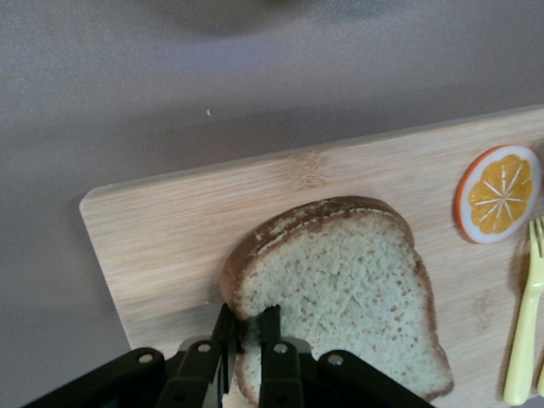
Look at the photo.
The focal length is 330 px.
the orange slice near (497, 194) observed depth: 7.2 in
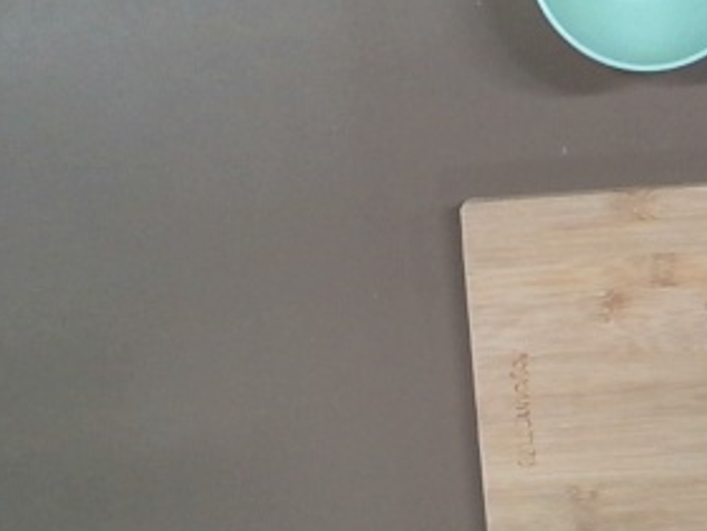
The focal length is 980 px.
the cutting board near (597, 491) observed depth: 21.7 in
